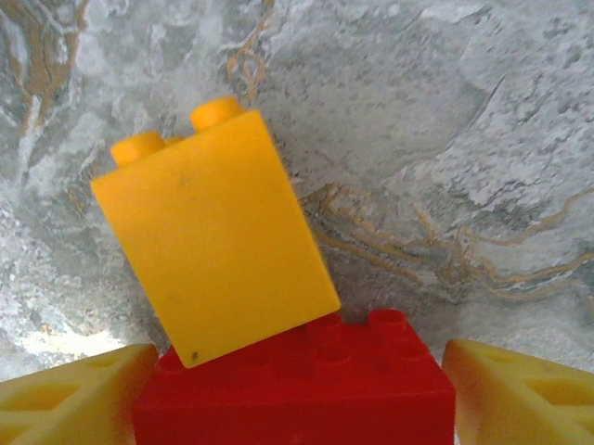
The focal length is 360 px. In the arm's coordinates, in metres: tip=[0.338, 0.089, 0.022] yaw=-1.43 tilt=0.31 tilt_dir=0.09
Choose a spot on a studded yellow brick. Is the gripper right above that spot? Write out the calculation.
Studded yellow brick: at (202, 212)
Spot straight below the gripper: (302, 359)
Gap right in the picture ≈ -0.016 m
Gap up in the picture ≈ 0.041 m
Picture right, in the arm's axes = (cos(yaw), sin(yaw)) = (cos(-1.43), sin(-1.43)) = (0.140, -0.990)
Picture up, in the arm's axes = (-sin(yaw), cos(yaw)) = (0.990, 0.140)
Move = gap right * picture right + gap up * picture up = -0.016 * (0.140, -0.990) + 0.041 * (0.990, 0.140) = (0.038, 0.022) m
New position = tip + move = (0.338, 0.089) + (0.038, 0.022) = (0.376, 0.111) m
Distance to move = sqrt(0.038^2 + 0.022^2) = 0.044 m
Lined up (within 0.02 m)? 0.044 >= 0.02, so no
